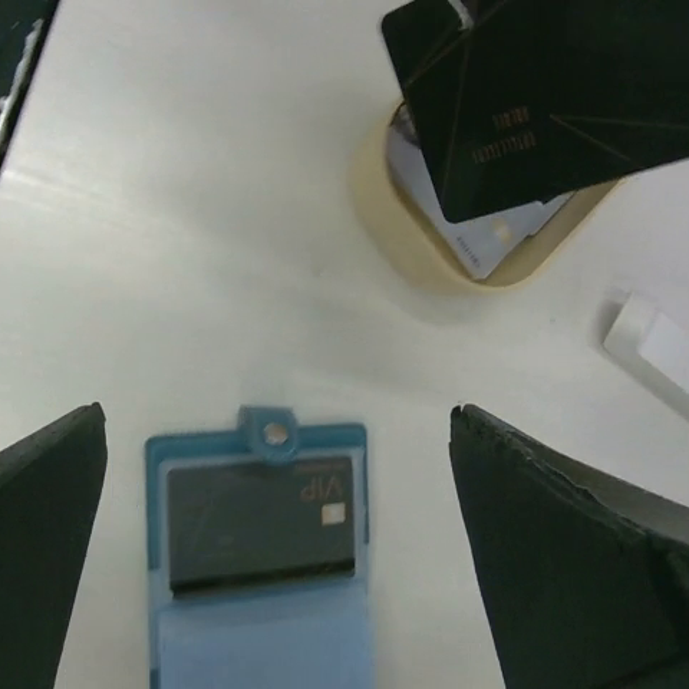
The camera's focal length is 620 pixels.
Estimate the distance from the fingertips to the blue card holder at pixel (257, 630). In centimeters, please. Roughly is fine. The separation between the fingertips and the blue card holder at pixel (257, 630) measures 16 cm.
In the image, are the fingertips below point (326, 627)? No.
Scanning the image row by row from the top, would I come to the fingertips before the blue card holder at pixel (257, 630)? Yes.
